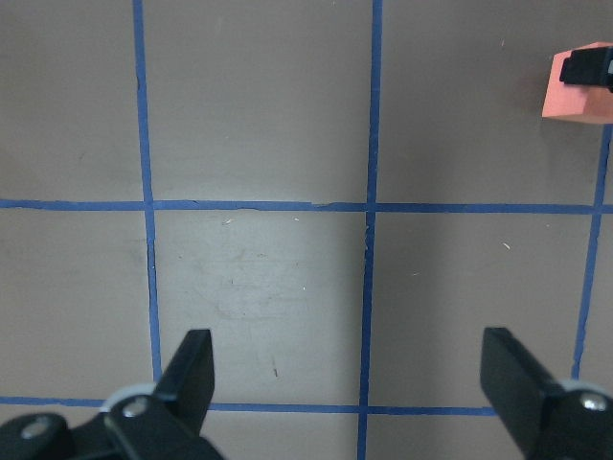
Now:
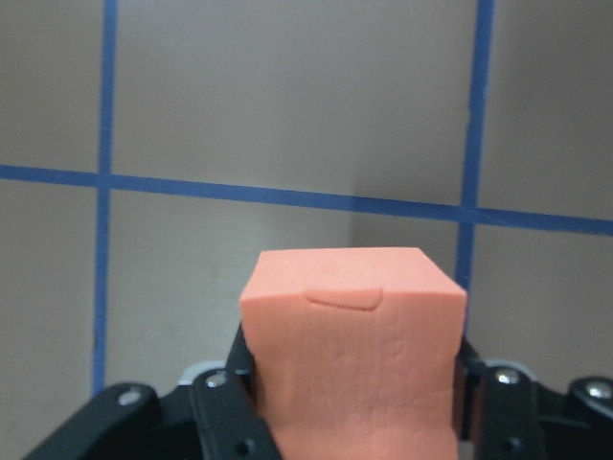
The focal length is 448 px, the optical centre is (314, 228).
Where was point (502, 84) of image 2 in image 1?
out of view
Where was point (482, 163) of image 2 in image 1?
out of view
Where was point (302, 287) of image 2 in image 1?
out of view
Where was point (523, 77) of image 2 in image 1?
out of view
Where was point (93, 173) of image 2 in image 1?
out of view
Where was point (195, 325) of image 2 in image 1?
[250, 60]
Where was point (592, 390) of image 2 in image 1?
on the gripper
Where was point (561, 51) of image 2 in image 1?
out of view
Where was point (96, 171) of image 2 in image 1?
out of view
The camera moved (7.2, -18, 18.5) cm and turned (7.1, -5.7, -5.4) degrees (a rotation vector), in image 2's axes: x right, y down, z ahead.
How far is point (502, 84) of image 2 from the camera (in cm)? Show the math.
Same point in image 1: out of view, so can't triangulate
Depth ≈ 25.8 cm
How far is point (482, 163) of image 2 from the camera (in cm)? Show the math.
Same point in image 1: out of view, so can't triangulate
Depth ≈ 26.3 cm
